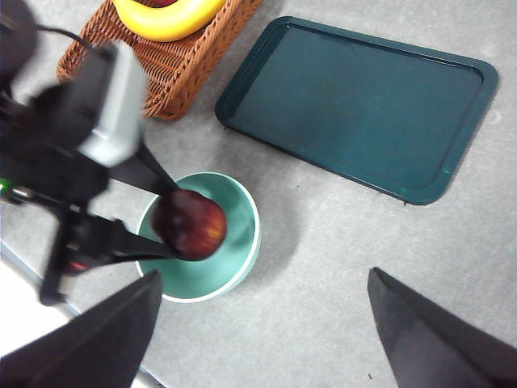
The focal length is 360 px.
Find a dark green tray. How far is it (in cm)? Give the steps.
Location: (383, 112)
Edge pixels: (250, 52), (468, 141)
Size in the image = sqrt((468 - 250)^2 + (141 - 52)^2) = 235 px
Actual size: about 26.7 cm
Depth = focal length * actual size / size in the image = 360 * 26.7 / 235 = 40.9 cm
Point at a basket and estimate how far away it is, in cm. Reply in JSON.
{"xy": [176, 88], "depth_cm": 39.1}
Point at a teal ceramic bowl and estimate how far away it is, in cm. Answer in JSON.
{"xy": [191, 282], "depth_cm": 34.9}
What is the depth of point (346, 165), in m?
0.360
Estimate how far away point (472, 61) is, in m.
0.362
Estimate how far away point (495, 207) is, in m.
0.313
